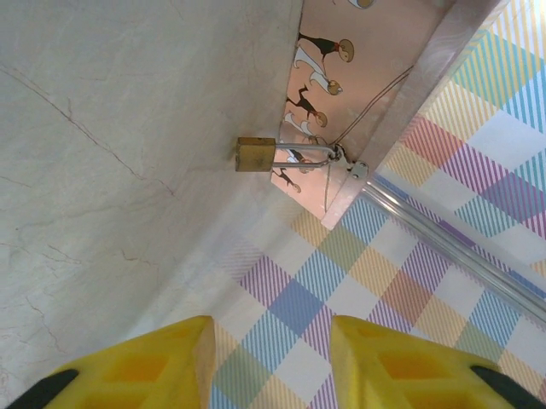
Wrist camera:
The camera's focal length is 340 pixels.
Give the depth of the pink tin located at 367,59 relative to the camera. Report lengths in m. 0.182 meters
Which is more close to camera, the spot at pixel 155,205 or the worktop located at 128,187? The worktop located at 128,187
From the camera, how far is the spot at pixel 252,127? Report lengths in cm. 23.8 centimeters
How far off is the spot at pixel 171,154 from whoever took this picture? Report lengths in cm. 17.8 centimeters
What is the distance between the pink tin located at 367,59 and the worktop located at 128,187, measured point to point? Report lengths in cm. 14.3 centimeters
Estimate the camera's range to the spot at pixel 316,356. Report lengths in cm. 67.9 centimeters
